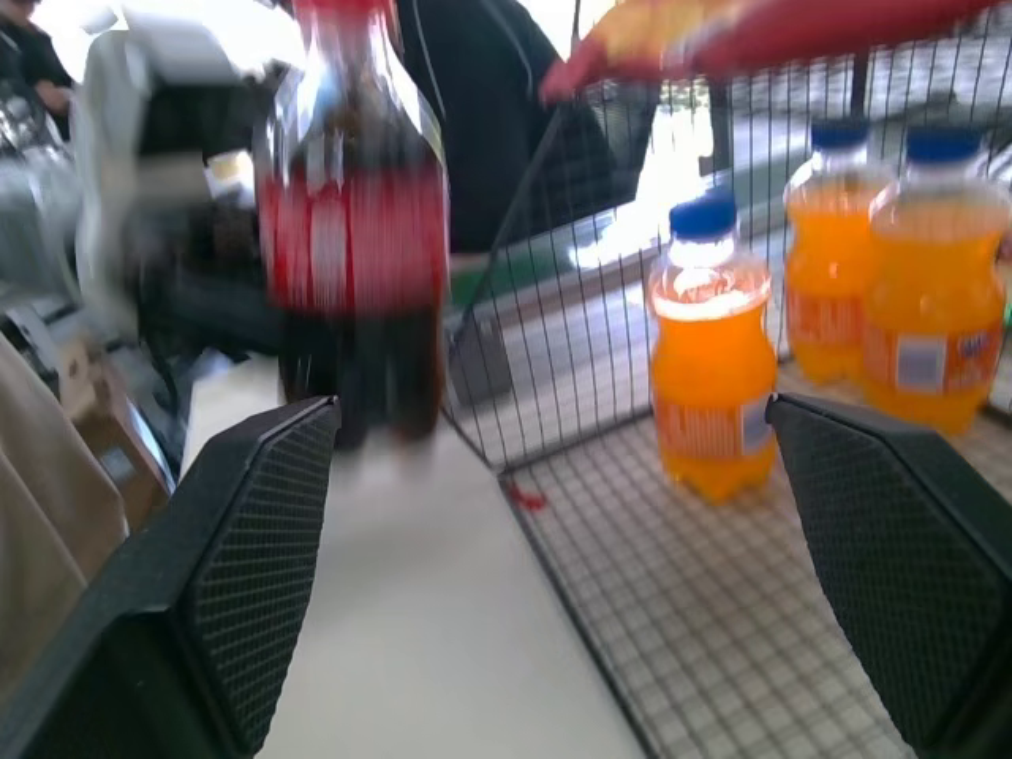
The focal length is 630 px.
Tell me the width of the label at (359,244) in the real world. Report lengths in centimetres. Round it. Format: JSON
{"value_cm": 4}

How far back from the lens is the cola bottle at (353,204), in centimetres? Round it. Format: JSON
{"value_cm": 17}

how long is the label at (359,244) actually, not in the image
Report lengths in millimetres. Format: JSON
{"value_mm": 52}

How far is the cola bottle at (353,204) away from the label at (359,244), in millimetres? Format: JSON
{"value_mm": 11}

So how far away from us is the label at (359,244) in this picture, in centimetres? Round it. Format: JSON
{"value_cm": 17}

